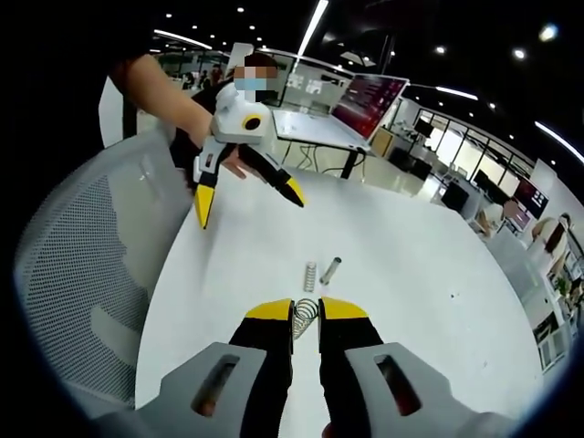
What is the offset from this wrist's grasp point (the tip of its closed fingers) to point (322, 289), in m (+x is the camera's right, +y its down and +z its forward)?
(0.032, 0.054, 0.160)

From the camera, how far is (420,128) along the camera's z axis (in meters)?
3.757

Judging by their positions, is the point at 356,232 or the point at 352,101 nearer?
the point at 356,232

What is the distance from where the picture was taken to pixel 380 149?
180.72 inches

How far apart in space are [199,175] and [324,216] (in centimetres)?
30.5

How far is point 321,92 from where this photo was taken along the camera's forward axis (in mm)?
4762

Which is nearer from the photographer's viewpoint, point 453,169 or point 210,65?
point 210,65

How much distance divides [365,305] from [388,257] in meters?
0.151

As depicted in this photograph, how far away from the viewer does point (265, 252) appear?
0.317m

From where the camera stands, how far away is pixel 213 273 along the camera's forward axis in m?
0.254

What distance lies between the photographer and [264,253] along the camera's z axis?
31.4cm

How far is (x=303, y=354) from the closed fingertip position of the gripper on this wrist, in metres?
0.130

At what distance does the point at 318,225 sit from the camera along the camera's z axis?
416 mm

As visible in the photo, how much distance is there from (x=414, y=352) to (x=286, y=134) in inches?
20.68

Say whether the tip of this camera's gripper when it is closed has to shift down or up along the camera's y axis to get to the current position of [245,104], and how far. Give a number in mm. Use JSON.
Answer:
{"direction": "up", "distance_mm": 205}

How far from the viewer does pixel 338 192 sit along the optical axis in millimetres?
580

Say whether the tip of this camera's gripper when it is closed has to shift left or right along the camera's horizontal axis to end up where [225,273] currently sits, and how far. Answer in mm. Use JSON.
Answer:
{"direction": "left", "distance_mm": 112}

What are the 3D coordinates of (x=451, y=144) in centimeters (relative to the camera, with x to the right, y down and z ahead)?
(460.2, -216.2, 424.6)

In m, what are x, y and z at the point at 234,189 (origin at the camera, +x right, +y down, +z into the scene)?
(-0.154, -0.063, 0.441)

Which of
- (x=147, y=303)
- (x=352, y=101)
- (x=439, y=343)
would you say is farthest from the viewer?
(x=352, y=101)

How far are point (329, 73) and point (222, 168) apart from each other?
5.706 meters

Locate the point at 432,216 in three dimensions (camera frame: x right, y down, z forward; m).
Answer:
(0.556, 0.004, 0.677)

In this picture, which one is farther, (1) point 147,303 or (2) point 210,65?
(2) point 210,65

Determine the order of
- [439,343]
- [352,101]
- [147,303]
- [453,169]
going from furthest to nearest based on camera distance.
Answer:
[453,169]
[352,101]
[439,343]
[147,303]

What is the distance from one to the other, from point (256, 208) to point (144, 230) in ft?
0.769

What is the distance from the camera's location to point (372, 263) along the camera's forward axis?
0.365 metres

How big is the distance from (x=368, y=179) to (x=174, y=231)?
3216 mm
